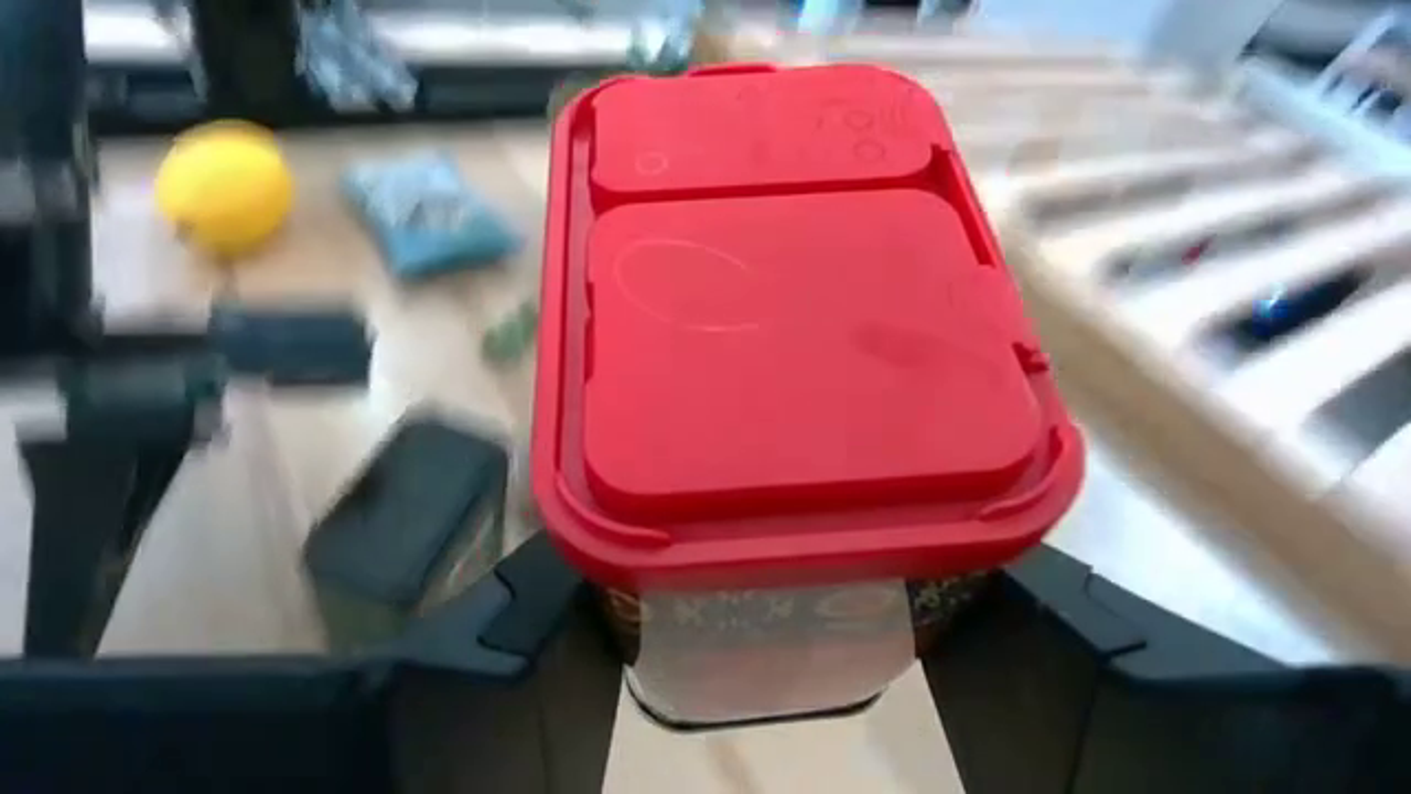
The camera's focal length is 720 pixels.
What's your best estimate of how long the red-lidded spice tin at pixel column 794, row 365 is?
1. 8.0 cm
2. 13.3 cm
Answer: 1. 8.0 cm
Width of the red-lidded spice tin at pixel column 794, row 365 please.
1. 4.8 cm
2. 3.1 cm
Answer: 1. 4.8 cm
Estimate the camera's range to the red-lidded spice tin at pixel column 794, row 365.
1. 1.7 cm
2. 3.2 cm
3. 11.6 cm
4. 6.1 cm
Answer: 4. 6.1 cm
